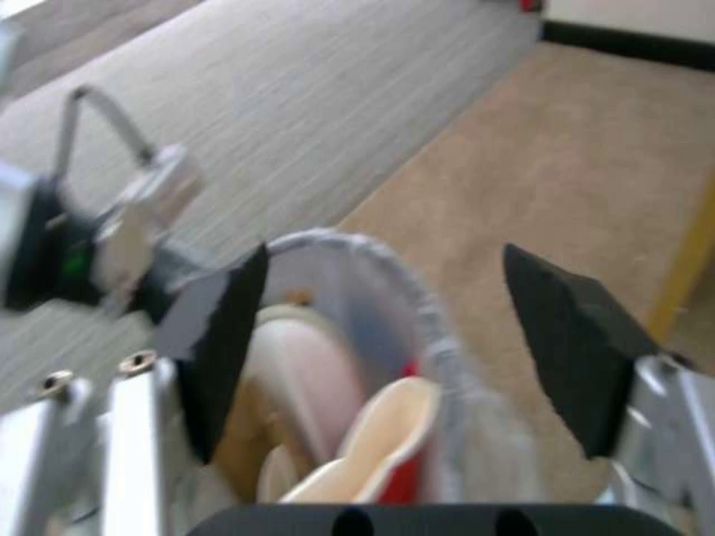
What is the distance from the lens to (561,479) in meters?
0.447

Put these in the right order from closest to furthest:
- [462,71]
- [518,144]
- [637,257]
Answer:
1. [637,257]
2. [518,144]
3. [462,71]

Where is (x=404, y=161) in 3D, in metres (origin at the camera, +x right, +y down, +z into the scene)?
(0.114, -0.198, 0.907)

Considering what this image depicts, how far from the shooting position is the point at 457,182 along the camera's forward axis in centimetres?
80.0

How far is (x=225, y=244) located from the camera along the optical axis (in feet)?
2.880

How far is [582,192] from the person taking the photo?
700 mm

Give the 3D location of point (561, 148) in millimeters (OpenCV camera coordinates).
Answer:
(446, -194, 787)

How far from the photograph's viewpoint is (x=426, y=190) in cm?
80.8

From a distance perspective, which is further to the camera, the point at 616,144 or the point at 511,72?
the point at 511,72

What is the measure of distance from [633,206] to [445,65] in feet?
2.197

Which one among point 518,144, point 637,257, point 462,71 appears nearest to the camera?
point 637,257

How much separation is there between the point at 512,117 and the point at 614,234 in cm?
35.7

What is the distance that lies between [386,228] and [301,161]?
0.354m

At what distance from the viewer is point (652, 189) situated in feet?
2.179

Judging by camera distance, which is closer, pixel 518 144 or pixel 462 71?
pixel 518 144

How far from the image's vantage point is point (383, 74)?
119.9 centimetres

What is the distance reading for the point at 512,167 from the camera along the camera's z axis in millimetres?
786

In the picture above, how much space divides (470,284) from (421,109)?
52.7cm

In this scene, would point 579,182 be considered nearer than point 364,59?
Yes

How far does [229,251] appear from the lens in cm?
85.1

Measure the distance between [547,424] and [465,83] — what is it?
805mm

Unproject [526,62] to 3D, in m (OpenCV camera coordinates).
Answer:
(0.481, -0.437, 1.024)

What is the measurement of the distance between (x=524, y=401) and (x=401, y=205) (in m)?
0.409
